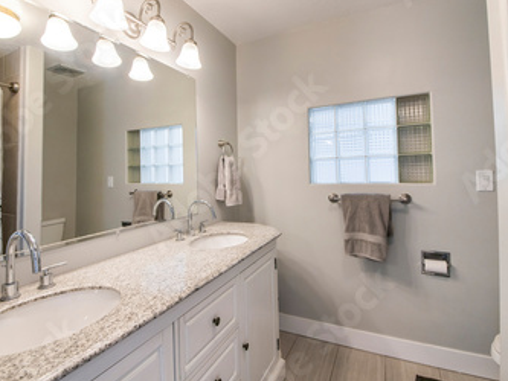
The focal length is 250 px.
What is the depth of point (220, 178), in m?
1.946
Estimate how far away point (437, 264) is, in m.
1.607
